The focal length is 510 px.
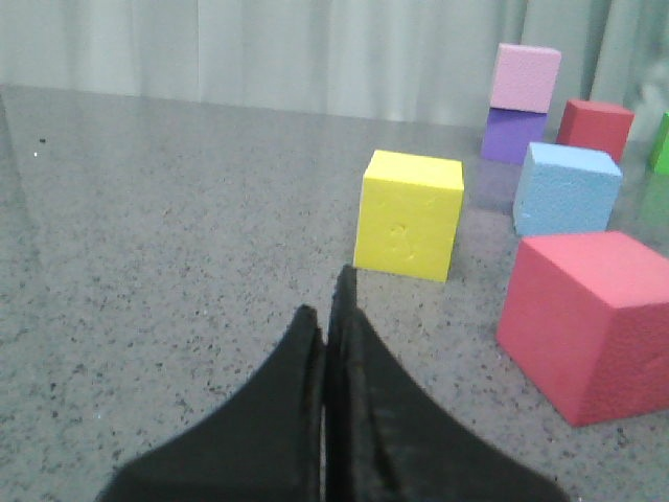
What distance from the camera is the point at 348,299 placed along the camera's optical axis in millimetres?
121

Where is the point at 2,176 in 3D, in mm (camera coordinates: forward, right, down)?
(428, -276, -43)

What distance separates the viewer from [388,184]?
1.003 feet

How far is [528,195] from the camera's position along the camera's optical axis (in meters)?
0.387

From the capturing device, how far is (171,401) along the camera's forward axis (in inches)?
8.43

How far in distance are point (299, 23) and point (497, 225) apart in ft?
1.425

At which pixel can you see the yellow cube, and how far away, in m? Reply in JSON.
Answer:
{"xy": [408, 214], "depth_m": 0.311}

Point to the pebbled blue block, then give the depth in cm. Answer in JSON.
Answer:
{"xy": [564, 188], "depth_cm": 37.8}

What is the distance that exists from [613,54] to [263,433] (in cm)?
77.9

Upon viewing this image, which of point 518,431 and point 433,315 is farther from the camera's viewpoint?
point 433,315

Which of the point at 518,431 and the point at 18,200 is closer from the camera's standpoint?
the point at 518,431

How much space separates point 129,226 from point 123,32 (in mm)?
468

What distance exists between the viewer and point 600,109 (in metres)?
0.602

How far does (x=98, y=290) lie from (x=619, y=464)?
0.262 m

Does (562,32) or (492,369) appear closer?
(492,369)

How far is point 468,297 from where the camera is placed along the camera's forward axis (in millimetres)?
309

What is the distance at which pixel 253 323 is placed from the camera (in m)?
0.268

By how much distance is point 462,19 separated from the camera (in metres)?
0.691

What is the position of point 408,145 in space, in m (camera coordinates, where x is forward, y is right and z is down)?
(0.624, 0.089, -0.100)
